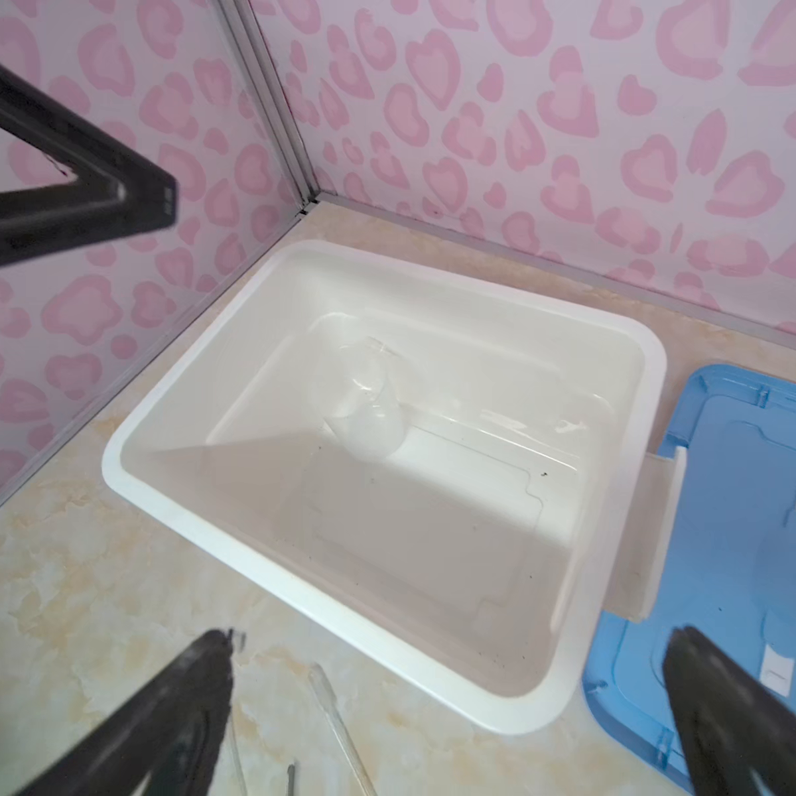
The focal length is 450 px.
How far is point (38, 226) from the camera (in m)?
0.121
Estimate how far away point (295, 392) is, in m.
0.430
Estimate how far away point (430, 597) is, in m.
0.386
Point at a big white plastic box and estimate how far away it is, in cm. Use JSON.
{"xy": [447, 551], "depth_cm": 40.3}
